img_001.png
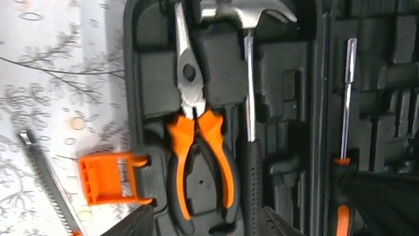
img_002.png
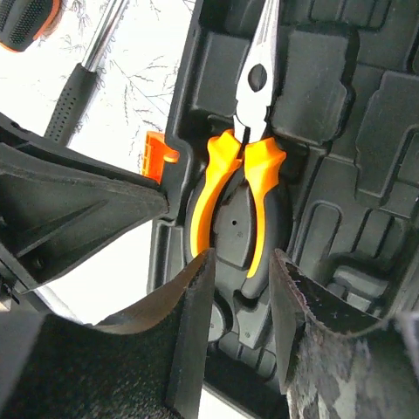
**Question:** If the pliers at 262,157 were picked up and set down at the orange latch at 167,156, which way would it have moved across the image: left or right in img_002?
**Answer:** left

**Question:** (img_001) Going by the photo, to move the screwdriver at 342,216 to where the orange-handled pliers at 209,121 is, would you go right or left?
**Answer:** left

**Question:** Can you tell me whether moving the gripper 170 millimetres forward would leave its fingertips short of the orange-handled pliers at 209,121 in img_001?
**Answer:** no

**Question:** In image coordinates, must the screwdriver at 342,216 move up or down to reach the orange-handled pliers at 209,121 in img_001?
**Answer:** up

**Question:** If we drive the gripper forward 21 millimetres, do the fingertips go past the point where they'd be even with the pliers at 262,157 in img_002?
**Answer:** no

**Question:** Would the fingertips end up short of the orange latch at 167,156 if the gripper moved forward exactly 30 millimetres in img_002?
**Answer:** yes

